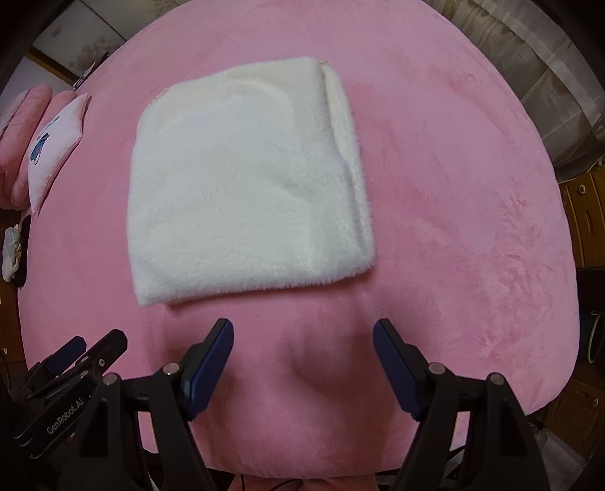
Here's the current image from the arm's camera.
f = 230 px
Query: does the camera sit more than 40 centimetres from the surface at (337, 360)
Result: No
Query: Depth check: which is nearer the camera, the surface at (144, 315) or the surface at (379, 300)?
Result: The surface at (379, 300)
Query: Along the viewing direction, how far away is the surface at (124, 147), in cm? No need to be exact. Write numbers in words.
Result: Thirty-four centimetres
Query: Guess how far the surface at (334, 343) is from the lens. Answer in cm. No need to be exact. Write numbers in words.
Result: Twenty-three centimetres
Query: So how far away from us is the surface at (356, 438) in this picture, in cm? No need to be exact. Write numbers in words.
Result: Twenty-one centimetres
Query: How far back from the lens is the surface at (266, 393), in cm? No need to be exact. Write numbers in words.
Result: Twenty-three centimetres
